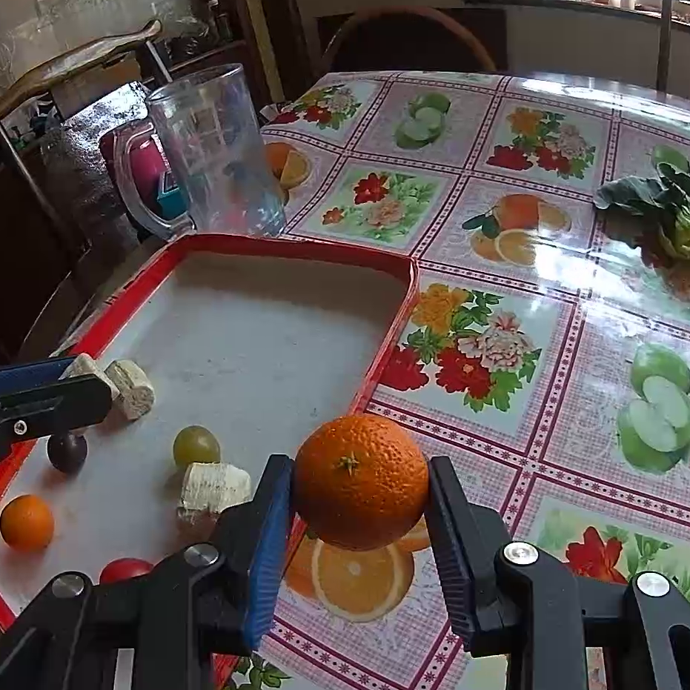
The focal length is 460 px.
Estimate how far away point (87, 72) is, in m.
0.595
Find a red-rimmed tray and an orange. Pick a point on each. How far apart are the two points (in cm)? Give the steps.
Red-rimmed tray: pixel (256, 340), depth ≈ 29.0 cm
Orange: pixel (359, 491), depth ≈ 10.3 cm
Difference in the image plane ≈ 7.6 cm
Depth difference = 29.0 − 10.3 = 18.7 cm
Total distance = √(difference in the image plane² + depth difference²) = √(7.6² + 18.7²) = 20.2 cm
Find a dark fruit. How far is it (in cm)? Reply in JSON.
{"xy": [67, 448], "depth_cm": 23.2}
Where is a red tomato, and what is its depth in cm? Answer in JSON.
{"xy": [120, 565], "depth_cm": 17.0}
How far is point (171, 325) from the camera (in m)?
0.317
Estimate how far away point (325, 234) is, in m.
0.370
